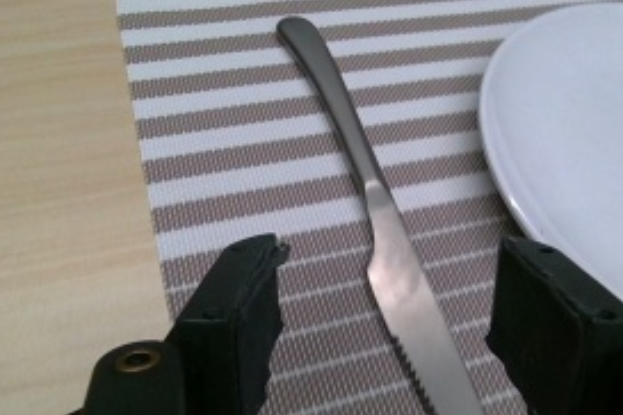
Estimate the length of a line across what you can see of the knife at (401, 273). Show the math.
Actual span ≈ 2.1 cm
Endpoints: (370, 286), (421, 265)
Span in the image = √((421 - 370)² + (286 - 265)²) = 55 px
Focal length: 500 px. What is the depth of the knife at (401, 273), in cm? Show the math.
Distance from the camera = focal length × actual span / span in the image = 500 × 2.1 / 55 = 19.1 cm
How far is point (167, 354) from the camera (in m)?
0.071
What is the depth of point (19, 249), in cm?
16.7
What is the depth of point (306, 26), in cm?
23.4
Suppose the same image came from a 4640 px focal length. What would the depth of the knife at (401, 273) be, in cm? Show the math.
Distance from the camera = focal length × actual span / span in the image = 4640 × 2.1 / 55 = 177.2 cm
